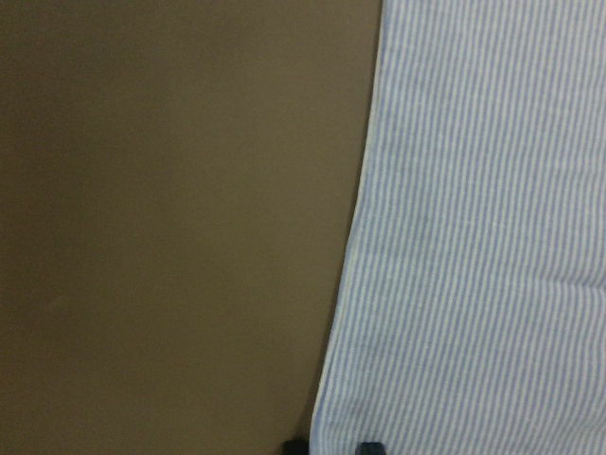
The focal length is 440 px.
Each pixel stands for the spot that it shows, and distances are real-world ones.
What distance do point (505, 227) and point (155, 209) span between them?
119 mm

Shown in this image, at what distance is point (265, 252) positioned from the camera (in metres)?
0.151

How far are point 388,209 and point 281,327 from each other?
0.054 meters

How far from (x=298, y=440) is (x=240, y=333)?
0.137 ft

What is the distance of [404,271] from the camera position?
149 mm

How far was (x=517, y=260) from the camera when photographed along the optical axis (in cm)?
15.0

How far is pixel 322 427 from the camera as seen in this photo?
148 millimetres

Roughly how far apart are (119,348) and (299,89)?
108 mm

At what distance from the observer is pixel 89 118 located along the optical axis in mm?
151

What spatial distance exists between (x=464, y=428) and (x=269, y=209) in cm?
9.8

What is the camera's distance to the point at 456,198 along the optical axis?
0.492 feet

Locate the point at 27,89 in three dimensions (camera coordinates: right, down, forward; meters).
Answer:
(-0.095, -0.048, 0.151)

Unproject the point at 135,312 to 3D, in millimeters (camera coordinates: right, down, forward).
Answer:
(-57, 28, 151)

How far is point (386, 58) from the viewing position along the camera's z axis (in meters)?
0.151

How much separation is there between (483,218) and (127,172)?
123mm

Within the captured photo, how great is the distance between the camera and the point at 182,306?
0.151 meters

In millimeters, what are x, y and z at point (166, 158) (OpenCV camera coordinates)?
(-47, -24, 151)

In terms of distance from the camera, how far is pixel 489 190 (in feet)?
0.494
